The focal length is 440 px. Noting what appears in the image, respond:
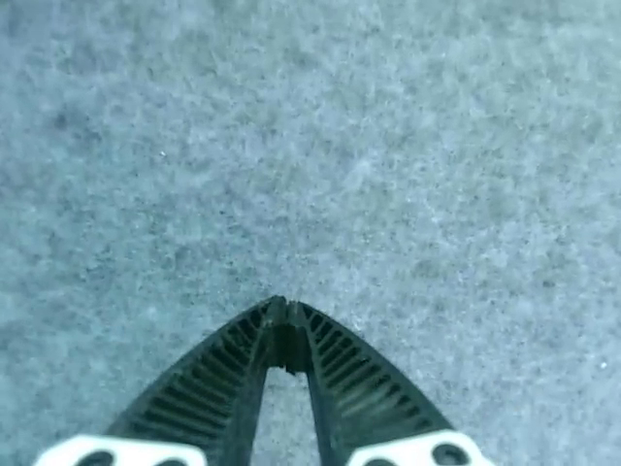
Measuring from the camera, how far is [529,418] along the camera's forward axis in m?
0.141

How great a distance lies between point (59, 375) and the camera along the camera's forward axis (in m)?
0.129

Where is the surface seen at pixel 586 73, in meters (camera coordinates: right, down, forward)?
(0.092, -0.056, 0.153)

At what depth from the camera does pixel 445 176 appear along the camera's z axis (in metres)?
0.145

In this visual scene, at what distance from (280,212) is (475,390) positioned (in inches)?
3.32

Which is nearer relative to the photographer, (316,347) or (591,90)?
(316,347)

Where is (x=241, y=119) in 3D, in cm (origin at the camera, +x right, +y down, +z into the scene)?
(-2.6, -3.7, 14.1)

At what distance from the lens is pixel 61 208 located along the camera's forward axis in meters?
0.134

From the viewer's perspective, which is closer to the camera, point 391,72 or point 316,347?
point 316,347

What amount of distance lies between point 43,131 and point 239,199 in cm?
6.3

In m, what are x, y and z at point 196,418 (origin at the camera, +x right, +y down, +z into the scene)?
(-0.024, 0.035, 0.084)

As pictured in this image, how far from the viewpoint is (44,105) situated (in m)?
0.136

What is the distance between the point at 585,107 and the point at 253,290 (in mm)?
129

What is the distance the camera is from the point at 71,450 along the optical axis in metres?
0.071

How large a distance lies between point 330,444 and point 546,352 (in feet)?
0.317

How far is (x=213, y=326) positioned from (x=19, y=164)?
77 mm

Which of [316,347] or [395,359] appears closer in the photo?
[316,347]

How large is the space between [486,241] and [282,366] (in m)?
0.078

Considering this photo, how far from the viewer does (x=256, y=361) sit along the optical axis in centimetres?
10.1

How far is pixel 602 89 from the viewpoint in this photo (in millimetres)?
153

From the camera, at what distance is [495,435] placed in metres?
0.139
